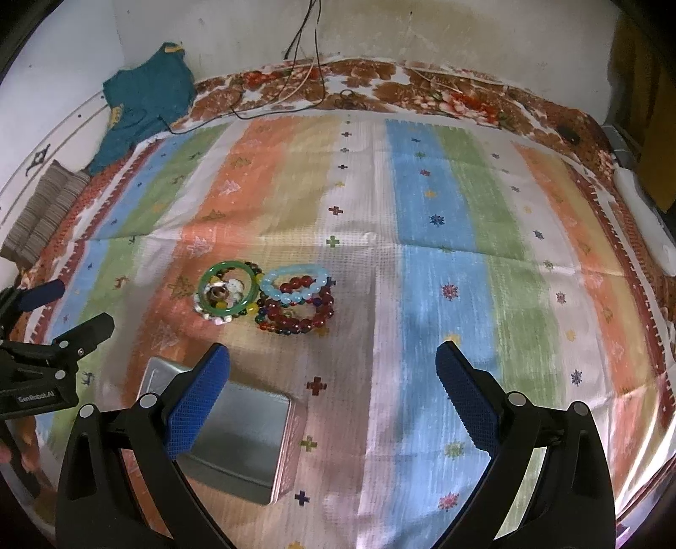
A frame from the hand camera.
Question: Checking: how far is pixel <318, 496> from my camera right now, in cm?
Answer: Maybe 16.9 centimeters.

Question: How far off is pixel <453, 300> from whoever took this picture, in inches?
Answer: Around 10.9 inches.

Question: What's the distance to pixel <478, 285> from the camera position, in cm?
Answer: Somewhere near 28.5 centimeters.

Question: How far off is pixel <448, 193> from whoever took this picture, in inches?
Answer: Its depth is about 14.8 inches.

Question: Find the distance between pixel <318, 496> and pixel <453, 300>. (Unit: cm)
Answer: Somewhere around 24.9 centimeters.

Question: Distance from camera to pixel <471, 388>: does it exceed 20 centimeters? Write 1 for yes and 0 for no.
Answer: 0

